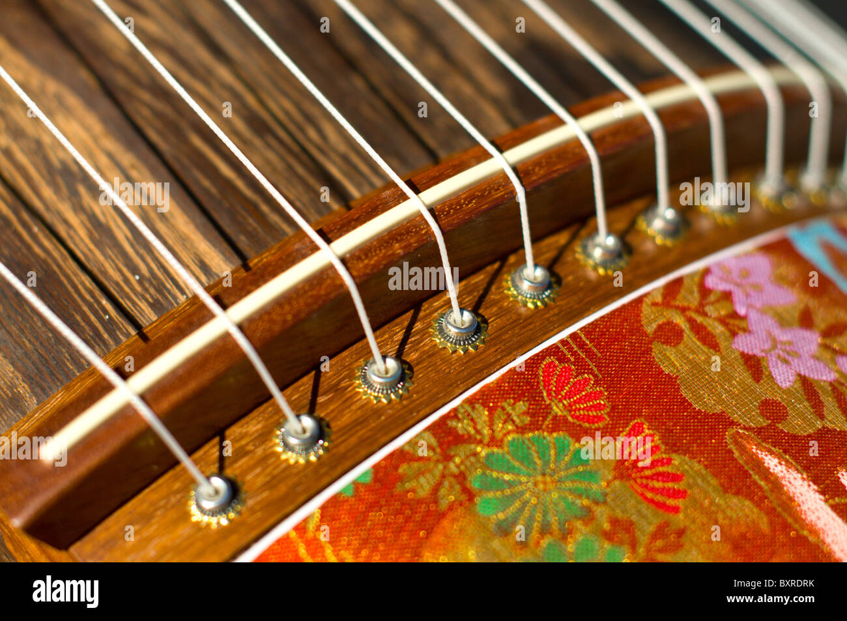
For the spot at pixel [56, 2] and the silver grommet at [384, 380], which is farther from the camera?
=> The spot at pixel [56, 2].
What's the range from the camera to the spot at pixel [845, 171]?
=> 25.5 centimeters.
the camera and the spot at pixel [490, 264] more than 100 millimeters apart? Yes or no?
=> Yes.
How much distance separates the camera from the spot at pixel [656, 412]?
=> 19.9 centimeters.
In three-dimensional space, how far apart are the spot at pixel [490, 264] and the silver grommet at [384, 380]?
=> 3.6 centimeters.
